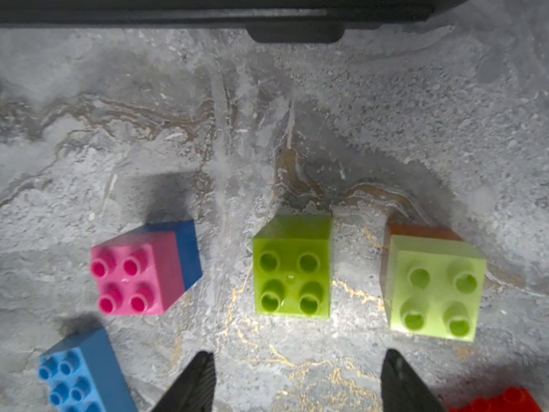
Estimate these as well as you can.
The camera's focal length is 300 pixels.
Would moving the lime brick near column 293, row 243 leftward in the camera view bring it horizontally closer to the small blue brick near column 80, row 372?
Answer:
Yes.
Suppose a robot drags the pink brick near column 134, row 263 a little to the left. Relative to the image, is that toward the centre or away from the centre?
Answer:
Away from the centre.
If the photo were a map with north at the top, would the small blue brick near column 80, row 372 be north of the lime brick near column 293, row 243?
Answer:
No.
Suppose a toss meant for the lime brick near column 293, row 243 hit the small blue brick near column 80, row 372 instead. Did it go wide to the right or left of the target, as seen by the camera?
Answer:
Left.
